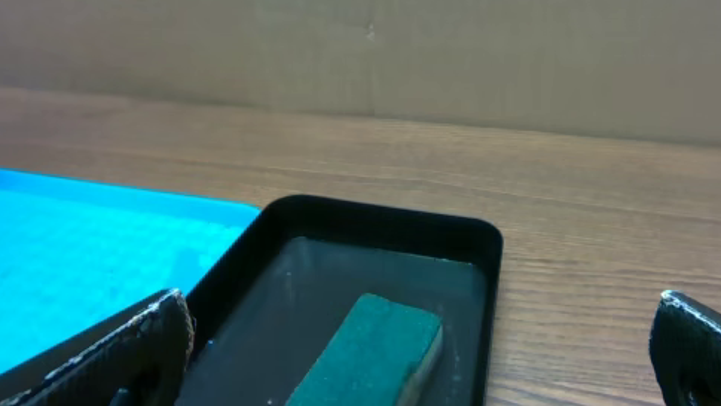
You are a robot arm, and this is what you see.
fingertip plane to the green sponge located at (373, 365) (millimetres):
115
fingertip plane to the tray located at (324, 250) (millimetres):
247
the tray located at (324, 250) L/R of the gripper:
left
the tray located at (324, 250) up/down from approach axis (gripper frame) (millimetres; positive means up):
-173
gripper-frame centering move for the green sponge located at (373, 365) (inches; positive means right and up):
[-1.0, -5.9]
